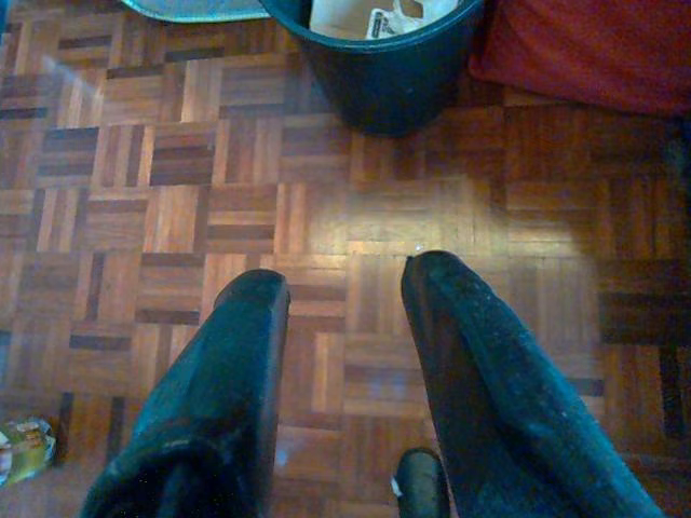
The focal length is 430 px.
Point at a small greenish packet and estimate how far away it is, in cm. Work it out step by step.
Pixel: (22, 447)
Opposite edges: (28, 418), (28, 477)
Size in the image = 477 - 418 = 59 px
True size ≈ 9.4 cm
Distance = focal length × true size / size in the image = 430 × 9.4 / 59 = 68.5 cm
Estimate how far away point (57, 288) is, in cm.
81.8
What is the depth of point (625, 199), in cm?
66.5
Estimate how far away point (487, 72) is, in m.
0.69
